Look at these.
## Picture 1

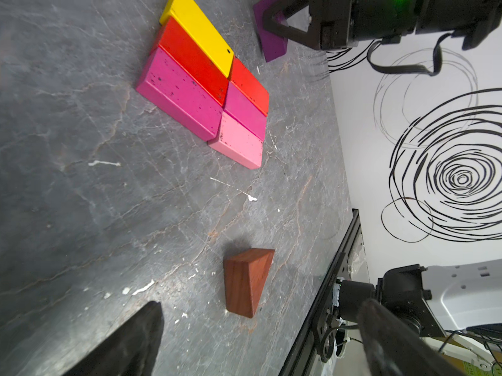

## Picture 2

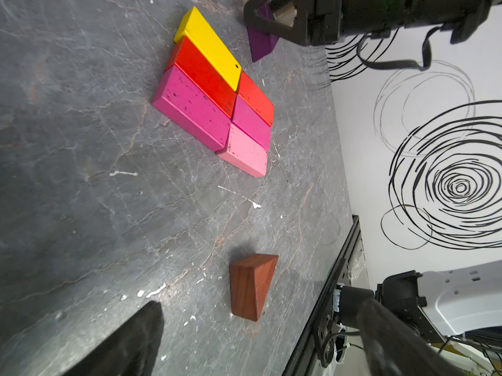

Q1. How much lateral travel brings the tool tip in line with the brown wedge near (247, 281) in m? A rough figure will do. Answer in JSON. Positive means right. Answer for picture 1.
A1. {"right_m": -0.01}

